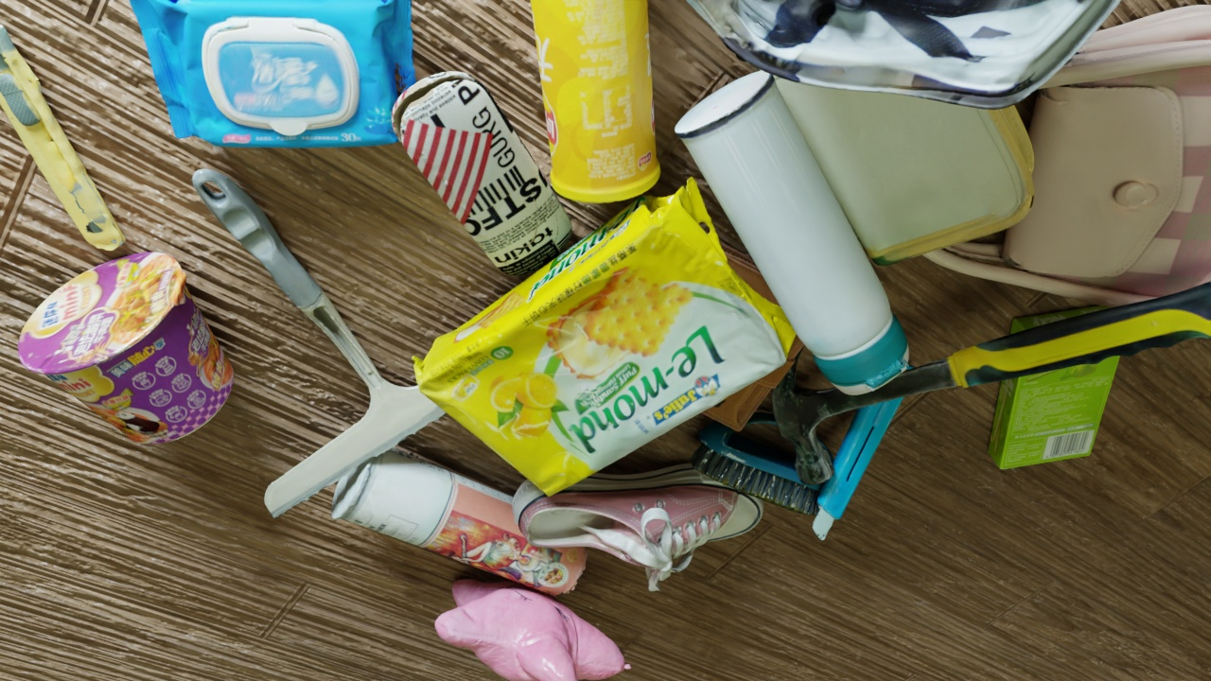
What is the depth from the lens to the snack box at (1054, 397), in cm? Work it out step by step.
Opposite edges: (1072, 309), (1041, 463)
Physical size across the view ≈ 13.6 cm
Size in the image = √((1072 - 1041)² + (463 - 309)²) = 157 px
Focal length ≈ 870 px
Distance = focal length · physical size / size in the image = 870 · 13.6 / 157 = 75.4 cm
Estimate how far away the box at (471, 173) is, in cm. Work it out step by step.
Opposite edges: (418, 80), (544, 264)
Physical size across the view ≈ 14.2 cm
Size in the image = √((544 - 418)² + (264 - 80)²) = 223 px
Distance = focal length · physical size / size in the image = 870 · 14.2 / 223 = 55.4 cm
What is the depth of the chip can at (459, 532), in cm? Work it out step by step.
Opposite edges: (342, 477), (586, 564)
Physical size across the view ≈ 22.2 cm
Size in the image = √((586 - 342)² + (564 - 477)²) = 259 px
Distance = focal length · physical size / size in the image = 870 · 22.2 / 259 = 74.6 cm
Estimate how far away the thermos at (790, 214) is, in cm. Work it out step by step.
Opposite edges: (717, 90), (890, 379)
Physical size across the view ≈ 22.1 cm
Size in the image = √((890 - 717)² + (379 - 90)²) = 337 px
Distance = focal length · physical size / size in the image = 870 · 22.1 / 337 = 57.1 cm
